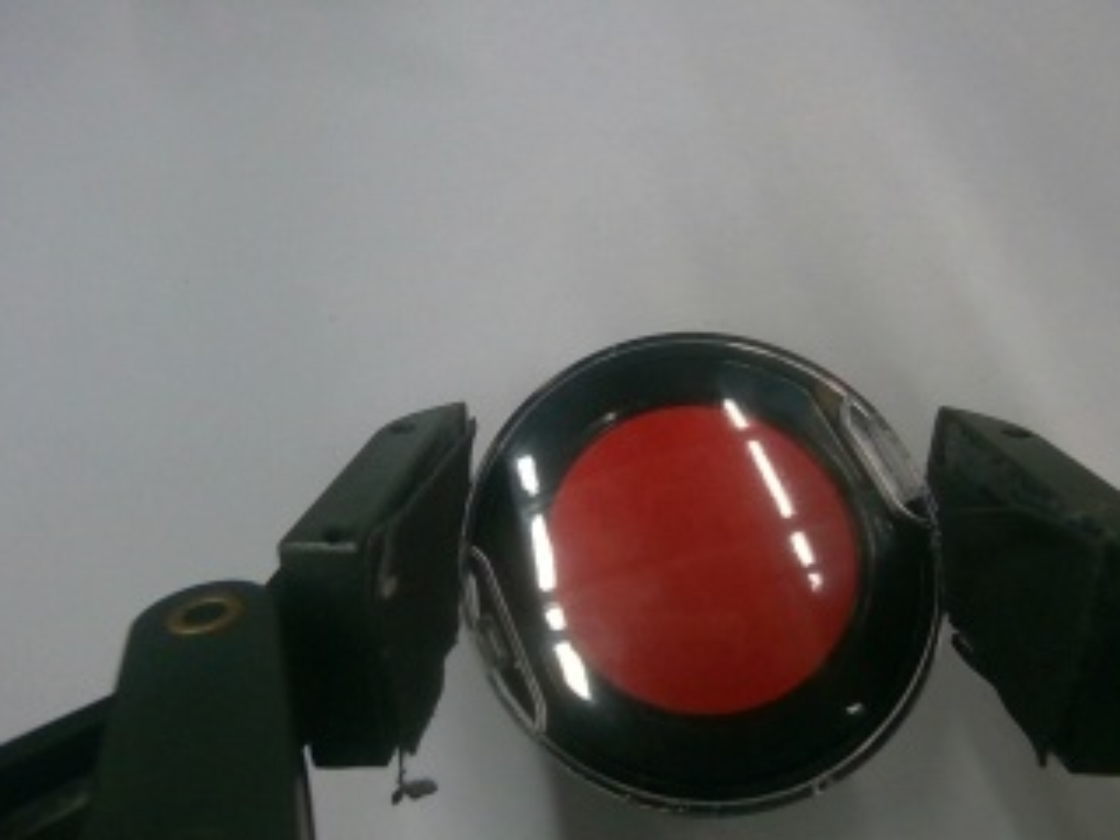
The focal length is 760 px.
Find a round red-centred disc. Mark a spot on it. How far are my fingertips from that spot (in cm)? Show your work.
Where the fingertips would meet: at (682, 463), depth ≈ 11.2 cm
Round red-centred disc: at (698, 519), depth ≈ 8.3 cm
Forward = object depth − fingertip depth = 8.3 − 11.2 = -2.9 cm
Right of the fingertips ≈ -0.1 cm
Down from the fingertips ≈ 0.4 cm
Distance = √(forward² + right² + down²) = √((-2.9)² + (-0.1)² + 0.4²) = 2.9 cm
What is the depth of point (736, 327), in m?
0.16
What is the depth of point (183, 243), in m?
0.16
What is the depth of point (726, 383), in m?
0.09
